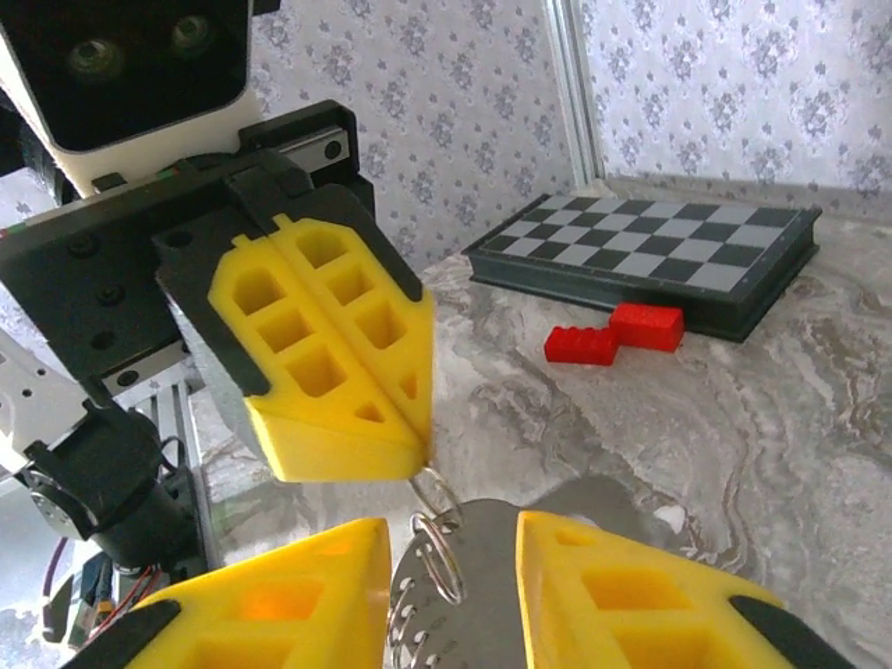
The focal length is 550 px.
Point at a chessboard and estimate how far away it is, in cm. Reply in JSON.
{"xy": [717, 261], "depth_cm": 51.7}
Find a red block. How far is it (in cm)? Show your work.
Position in the image: (643, 326)
Edges: (609, 322), (684, 331)
Apparent size = √((684 − 609)² + (331 − 322)²) = 76 px
True size ≈ 6.6 cm
Depth = focal length × true size ÷ apparent size = 550 × 6.6 ÷ 76 = 47.8 cm
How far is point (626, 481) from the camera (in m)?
0.396
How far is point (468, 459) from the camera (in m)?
0.462
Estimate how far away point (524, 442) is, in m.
0.458
